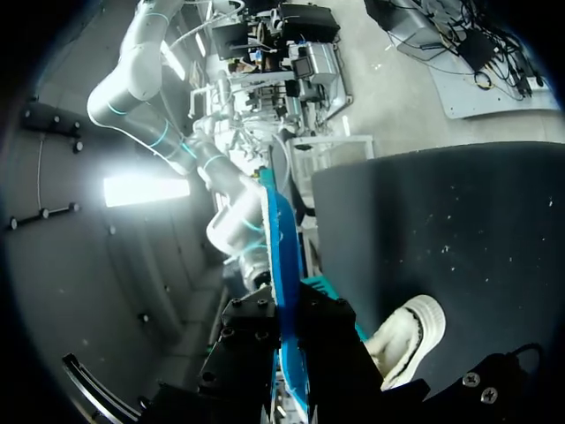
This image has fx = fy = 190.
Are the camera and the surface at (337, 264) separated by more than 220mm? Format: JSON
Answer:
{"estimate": true}
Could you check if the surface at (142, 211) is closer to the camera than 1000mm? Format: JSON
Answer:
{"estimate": false}
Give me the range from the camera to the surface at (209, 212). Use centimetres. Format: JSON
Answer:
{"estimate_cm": 494.7}
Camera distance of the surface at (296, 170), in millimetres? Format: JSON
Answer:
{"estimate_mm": 1218}
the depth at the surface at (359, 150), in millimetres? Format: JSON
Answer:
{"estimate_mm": 1518}
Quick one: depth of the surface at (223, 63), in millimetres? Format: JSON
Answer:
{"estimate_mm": 3481}
